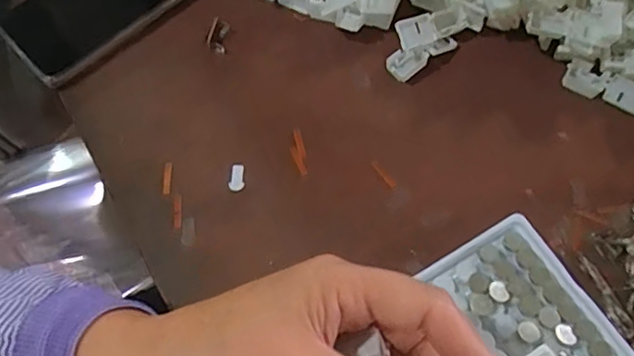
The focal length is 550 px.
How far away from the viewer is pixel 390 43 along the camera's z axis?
1.287 ft

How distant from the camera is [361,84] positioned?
384mm

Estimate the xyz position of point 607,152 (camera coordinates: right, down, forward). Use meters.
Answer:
(0.190, -0.017, 0.355)

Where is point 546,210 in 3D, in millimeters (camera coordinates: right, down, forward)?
(143, 20, 339)

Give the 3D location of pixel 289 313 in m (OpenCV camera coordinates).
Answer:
(-0.011, 0.053, 0.216)

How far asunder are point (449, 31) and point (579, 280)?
0.631 feet

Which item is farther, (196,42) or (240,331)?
(196,42)

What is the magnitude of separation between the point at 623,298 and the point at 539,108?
13.3cm

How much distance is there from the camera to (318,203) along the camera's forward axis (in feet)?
1.147

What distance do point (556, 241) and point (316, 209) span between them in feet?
0.486

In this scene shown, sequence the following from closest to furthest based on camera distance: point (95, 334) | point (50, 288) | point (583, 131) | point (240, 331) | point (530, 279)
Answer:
1. point (240, 331)
2. point (95, 334)
3. point (50, 288)
4. point (530, 279)
5. point (583, 131)

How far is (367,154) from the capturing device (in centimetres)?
36.0

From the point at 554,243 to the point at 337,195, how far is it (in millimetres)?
135

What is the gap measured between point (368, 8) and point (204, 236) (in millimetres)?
193

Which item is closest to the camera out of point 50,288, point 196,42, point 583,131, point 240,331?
point 240,331

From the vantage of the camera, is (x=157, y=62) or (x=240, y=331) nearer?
(x=240, y=331)

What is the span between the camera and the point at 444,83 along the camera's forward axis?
0.383m

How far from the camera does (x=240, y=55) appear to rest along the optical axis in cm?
40.1

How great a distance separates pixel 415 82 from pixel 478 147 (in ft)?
0.211

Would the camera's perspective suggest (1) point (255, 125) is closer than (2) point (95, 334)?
No

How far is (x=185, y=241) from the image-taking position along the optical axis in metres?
0.341

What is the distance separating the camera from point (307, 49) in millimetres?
400

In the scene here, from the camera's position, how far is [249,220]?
348mm
